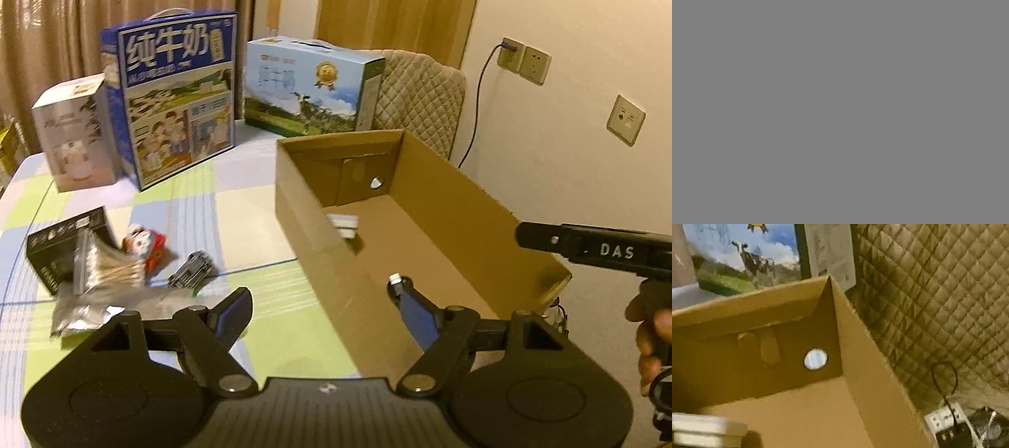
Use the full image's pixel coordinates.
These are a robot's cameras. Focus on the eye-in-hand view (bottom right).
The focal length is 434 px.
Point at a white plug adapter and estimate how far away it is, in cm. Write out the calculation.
Pixel: (708, 430)
Opposite edges: (673, 436), (741, 443)
Apparent size = √((741 − 673)² + (443 − 436)²) = 68 px
True size ≈ 6.5 cm
Distance from the camera = focal length × true size / apparent size = 434 × 6.5 / 68 = 41.5 cm
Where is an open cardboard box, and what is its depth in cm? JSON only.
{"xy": [853, 326], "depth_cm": 37.8}
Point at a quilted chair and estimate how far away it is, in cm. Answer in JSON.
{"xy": [945, 239], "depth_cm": 73.2}
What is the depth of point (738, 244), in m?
0.62
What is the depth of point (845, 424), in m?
0.44
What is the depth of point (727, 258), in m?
0.67
